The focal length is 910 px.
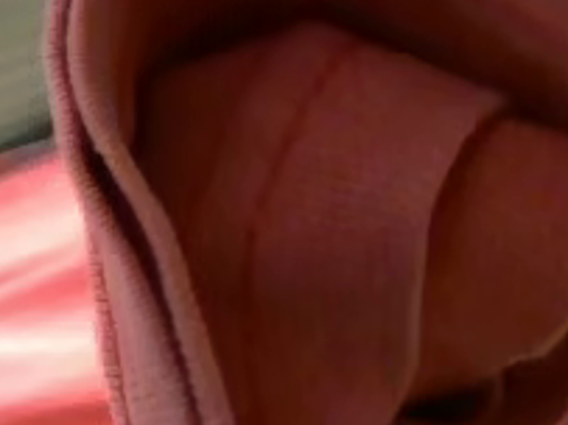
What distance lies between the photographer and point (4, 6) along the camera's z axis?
0.225 meters

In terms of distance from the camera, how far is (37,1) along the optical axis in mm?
221

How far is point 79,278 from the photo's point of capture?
24.1cm

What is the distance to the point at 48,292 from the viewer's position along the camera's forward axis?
0.247 meters

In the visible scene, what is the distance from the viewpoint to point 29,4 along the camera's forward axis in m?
0.222

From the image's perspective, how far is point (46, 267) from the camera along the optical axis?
0.245 metres

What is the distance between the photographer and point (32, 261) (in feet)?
0.805

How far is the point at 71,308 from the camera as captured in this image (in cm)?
24.5
